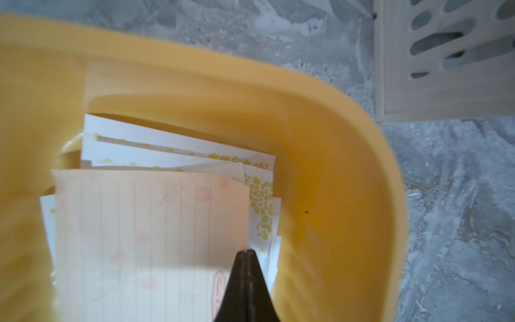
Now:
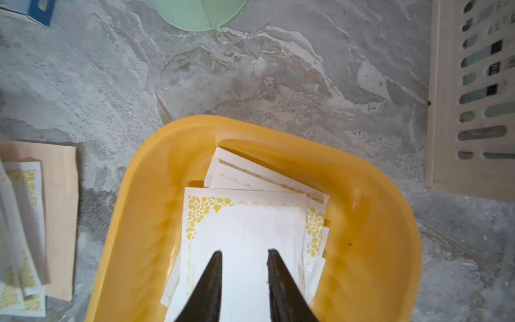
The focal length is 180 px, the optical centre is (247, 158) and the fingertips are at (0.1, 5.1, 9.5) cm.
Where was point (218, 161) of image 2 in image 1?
[95, 138]
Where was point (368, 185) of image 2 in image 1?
[324, 127]
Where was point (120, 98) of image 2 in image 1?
out of view
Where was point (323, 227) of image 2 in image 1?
[272, 200]
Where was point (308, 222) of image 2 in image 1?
[253, 197]
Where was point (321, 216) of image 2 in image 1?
[268, 186]
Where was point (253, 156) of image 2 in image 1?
[154, 120]
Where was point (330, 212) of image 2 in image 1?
[279, 177]
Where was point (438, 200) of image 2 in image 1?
[388, 135]
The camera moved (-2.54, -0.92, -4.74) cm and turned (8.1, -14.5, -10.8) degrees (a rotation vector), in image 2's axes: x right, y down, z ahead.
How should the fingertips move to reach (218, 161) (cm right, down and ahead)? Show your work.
Match in image 1: (95, 138)
Lens distortion: small
With the camera's turn undone = (95, 138) rotated by (-8.1, 14.5, 10.8) degrees = (165, 145)
Parallax in x = 165 − 218 = -53 px
Pixels from centre = 165 − 247 = -82 px
Depth = (focal length × move right − pixels from centre × move ahead) ÷ parallax = (180 × (-2.54) − (-82) × (-4.74)) ÷ (-53) = (-457.2 − 388.68) ÷ (-53) = -845.88 ÷ (-53) = 16.0 cm
Right of the camera = (x − centre x) × depth ÷ focal length = (218 − 247) × 16.0 ÷ 180 = -2.6 cm
Down from the camera = (y − centre y) × depth ÷ focal length = (161 − 158) × 16.0 ÷ 180 = 0.3 cm
Offset = (right, down, depth) − fingertips = (-2.6, 0.3, 16.0) − (0.1, 5.1, 9.5) = (-2.7, -4.8, 6.5) cm
Would closing now pinch that exact spot? no
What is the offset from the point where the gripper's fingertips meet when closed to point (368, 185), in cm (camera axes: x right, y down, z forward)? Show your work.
Match in image 1: (324, 127)
Lens distortion: small
With the camera's turn undone = (324, 127) rotated by (-8.1, 14.5, 10.8) degrees = (388, 172)
Parallax in x = 388 − 368 = 20 px
Pixels from centre = 388 − 247 = 141 px
Depth = (focal length × move right − pixels from centre × move ahead) ÷ parallax = (180 × (-2.54) − 141 × (-4.74)) ÷ 20 = (-457.2 − (-668.34)) ÷ 20 = 211.14 ÷ 20 = 10.6 cm
Right of the camera = (x − centre x) × depth ÷ focal length = (368 − 247) × 10.6 ÷ 180 = 7.1 cm
Down from the camera = (y − centre y) × depth ÷ focal length = (185 − 158) × 10.6 ÷ 180 = 1.6 cm
Offset = (right, down, depth) − fingertips = (7.1, 1.6, 10.6) − (0.1, 5.1, 9.5) = (7.0, -3.5, 1.1) cm
Would closing now pinch that exact spot? no
